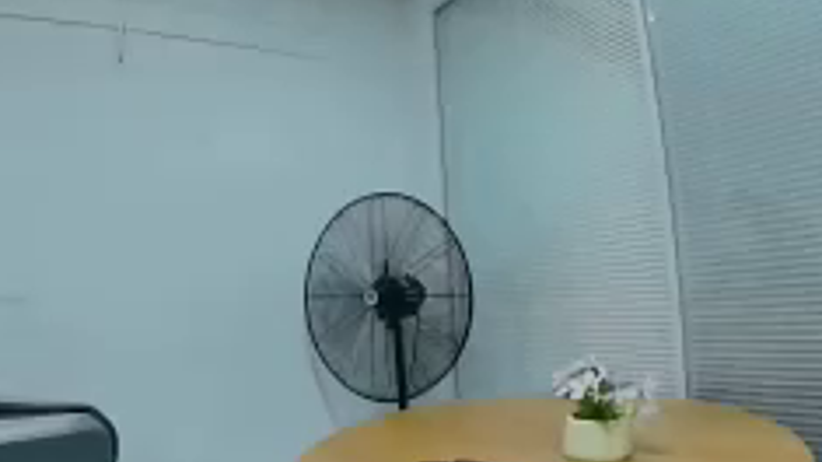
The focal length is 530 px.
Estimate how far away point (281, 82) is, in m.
2.222
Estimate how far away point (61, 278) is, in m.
1.661
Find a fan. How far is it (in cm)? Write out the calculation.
Pixel: (390, 281)
Edge pixels: (306, 301), (470, 301)
Span in pixels = 470 − 306 = 164 px
True span ≈ 62.3 cm
Distance from the camera = focal length × true span ÷ span in pixels = 530 × 62.3 ÷ 164 = 201.3 cm
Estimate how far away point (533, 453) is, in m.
0.974
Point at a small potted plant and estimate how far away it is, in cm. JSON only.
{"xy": [599, 425], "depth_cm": 89.2}
